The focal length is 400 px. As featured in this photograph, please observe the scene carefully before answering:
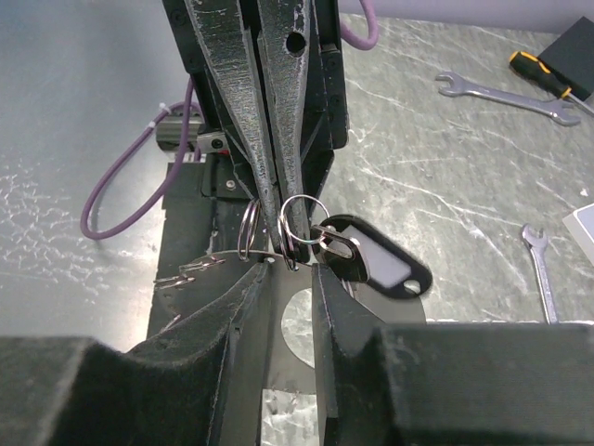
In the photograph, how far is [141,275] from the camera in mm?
443

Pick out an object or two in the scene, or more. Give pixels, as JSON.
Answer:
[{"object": "keyring", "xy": [305, 197]}, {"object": "key", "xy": [341, 252]}]

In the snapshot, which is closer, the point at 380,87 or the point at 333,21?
the point at 333,21

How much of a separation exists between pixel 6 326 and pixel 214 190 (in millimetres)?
254

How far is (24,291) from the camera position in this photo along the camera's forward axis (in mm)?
427

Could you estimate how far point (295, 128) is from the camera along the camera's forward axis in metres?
0.151

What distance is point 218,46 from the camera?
15.2 cm

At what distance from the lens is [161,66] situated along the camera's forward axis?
1.877ft

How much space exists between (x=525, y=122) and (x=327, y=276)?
598 millimetres

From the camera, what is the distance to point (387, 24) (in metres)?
0.658

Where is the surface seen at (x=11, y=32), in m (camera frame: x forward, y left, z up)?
(0.578, 0.408, 0.271)

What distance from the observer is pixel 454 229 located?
19.76 inches

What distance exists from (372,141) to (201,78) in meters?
0.395

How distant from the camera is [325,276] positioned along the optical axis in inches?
4.84

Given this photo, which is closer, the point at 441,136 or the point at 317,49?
the point at 317,49

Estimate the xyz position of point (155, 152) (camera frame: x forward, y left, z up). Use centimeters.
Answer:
(51.2, 17.9, 8.9)

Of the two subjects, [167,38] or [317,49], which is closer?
[317,49]
